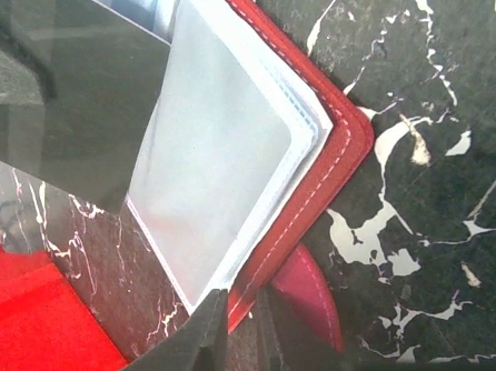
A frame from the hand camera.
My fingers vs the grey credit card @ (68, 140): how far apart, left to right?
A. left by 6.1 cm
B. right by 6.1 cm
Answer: A. left by 6.1 cm
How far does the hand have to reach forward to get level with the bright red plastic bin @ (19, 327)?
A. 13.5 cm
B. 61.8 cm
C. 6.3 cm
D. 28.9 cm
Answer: C. 6.3 cm
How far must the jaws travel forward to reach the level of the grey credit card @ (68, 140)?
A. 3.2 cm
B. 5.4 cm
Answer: B. 5.4 cm
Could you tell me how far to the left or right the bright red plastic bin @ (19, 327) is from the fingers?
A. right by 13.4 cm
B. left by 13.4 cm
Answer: B. left by 13.4 cm
